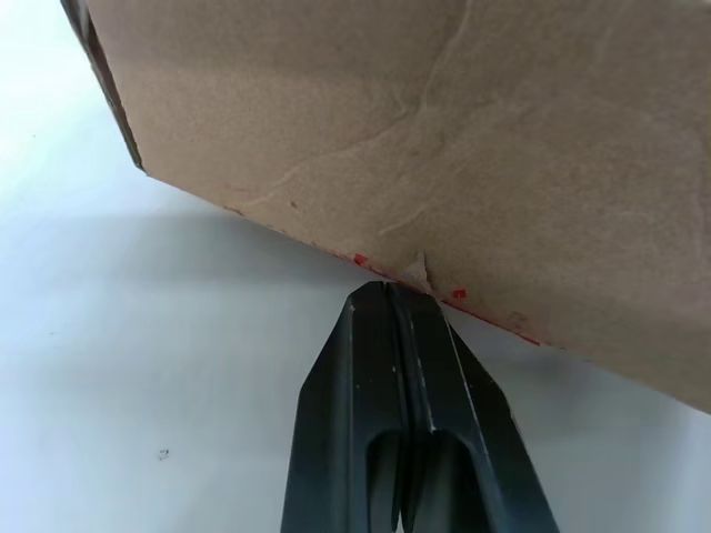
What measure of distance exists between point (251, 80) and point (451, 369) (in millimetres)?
52

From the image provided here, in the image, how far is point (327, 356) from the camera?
69 mm

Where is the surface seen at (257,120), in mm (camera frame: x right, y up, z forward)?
(-16, 24, 70)

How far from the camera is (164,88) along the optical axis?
7.3cm

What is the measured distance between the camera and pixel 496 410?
0.199 feet

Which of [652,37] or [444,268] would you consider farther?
[444,268]

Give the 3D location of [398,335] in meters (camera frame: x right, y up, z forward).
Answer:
(0.007, -0.011, 0.070)

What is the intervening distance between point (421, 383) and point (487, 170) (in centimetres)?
3.1

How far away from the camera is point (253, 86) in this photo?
65 millimetres

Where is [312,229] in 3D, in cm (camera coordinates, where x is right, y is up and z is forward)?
(-0.8, 0.8, 8.5)

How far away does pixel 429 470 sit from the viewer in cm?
6.0

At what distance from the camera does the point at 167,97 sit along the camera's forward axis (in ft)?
0.242

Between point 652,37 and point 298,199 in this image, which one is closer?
point 652,37

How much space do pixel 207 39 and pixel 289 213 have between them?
3.2 centimetres

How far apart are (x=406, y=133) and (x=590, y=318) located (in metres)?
0.042

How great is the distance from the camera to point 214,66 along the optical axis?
6.5cm

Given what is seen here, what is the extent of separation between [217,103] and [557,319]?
0.219 feet

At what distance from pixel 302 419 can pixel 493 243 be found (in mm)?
39

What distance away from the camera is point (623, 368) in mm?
74

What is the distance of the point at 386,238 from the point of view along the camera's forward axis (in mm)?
79
